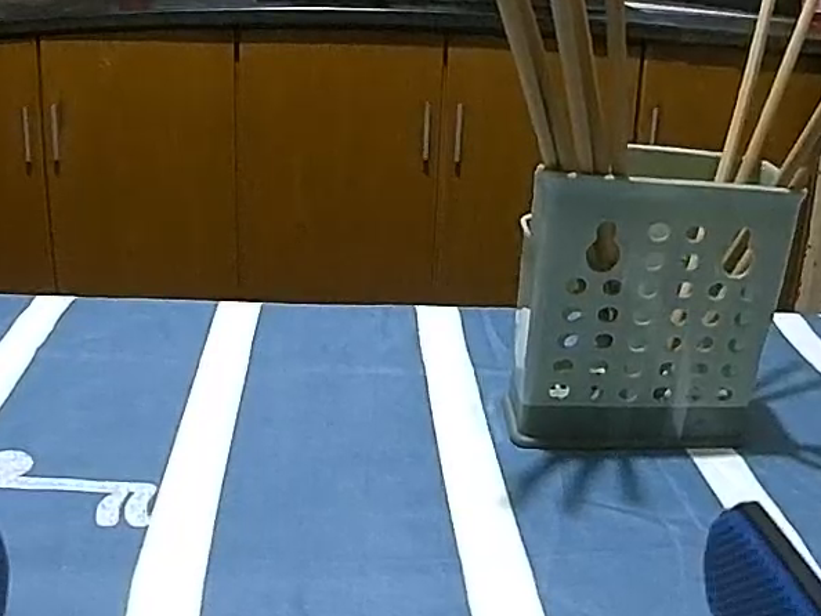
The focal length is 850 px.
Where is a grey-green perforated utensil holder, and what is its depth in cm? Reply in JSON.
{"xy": [650, 287], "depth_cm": 39.5}
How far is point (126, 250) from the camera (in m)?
1.667
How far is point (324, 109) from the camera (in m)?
1.564
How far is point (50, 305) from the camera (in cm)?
56.8
